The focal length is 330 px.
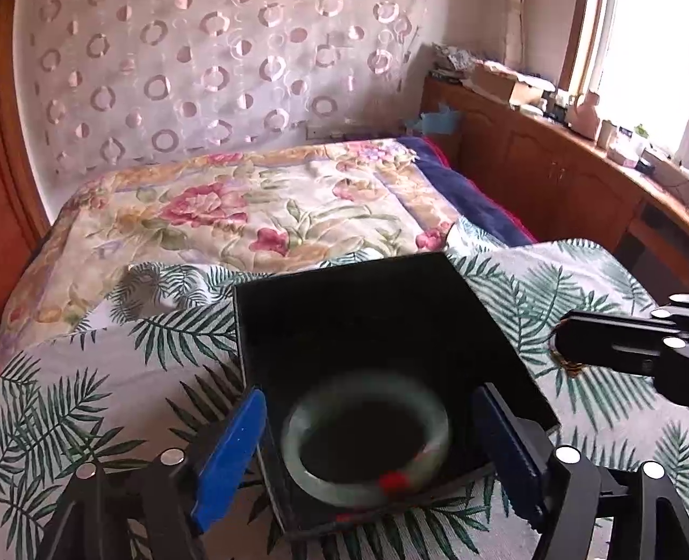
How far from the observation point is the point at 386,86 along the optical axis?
1745 mm

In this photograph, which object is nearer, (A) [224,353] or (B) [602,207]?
(A) [224,353]

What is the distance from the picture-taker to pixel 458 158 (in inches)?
67.19

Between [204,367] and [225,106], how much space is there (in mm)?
1802

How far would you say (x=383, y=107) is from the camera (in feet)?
6.02

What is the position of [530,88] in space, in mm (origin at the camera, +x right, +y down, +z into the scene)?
(894, -979, 1250)

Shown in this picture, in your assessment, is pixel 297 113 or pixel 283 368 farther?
pixel 297 113

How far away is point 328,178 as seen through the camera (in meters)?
1.03

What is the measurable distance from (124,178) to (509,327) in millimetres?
1245

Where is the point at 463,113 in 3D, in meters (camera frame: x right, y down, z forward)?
(0.641, -0.945, 1.592)

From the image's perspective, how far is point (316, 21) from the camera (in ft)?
4.55

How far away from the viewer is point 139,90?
1.29 meters

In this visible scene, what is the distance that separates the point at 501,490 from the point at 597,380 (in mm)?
128

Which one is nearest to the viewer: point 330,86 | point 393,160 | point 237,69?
point 393,160

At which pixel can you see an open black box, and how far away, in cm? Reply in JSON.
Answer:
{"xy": [371, 324], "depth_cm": 20.3}

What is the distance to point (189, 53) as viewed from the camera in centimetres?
127.8

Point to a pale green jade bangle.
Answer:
(366, 440)

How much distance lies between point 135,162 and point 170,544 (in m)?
2.05

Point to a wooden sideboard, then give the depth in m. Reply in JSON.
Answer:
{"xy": [559, 174], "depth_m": 1.138}

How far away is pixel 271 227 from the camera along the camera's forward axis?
2.639ft
